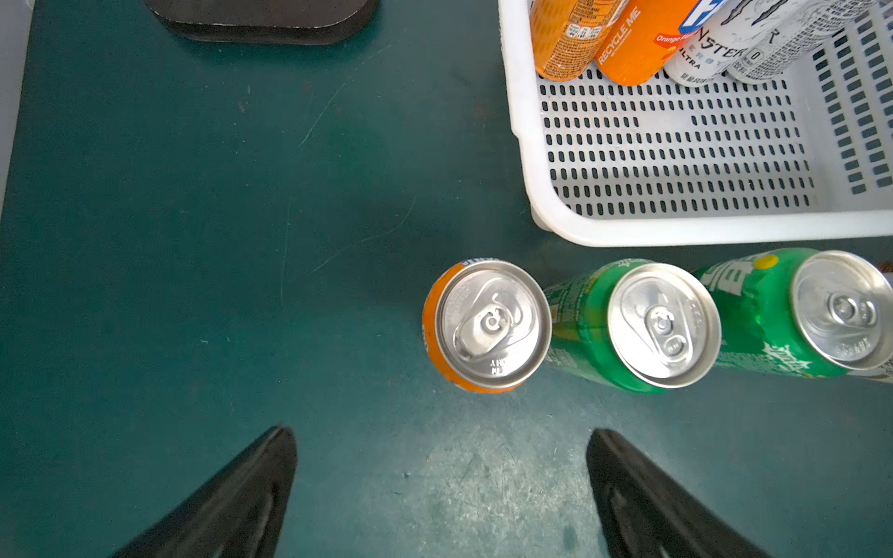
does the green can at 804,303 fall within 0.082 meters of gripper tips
No

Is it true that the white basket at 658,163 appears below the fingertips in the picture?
No

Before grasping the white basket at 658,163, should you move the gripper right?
Yes

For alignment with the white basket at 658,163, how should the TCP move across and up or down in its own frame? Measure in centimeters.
Right by 19.4 centimeters, up by 4.2 centimeters

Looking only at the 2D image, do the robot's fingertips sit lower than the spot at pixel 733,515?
No

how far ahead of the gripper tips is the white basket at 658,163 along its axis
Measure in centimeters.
22.7 centimeters

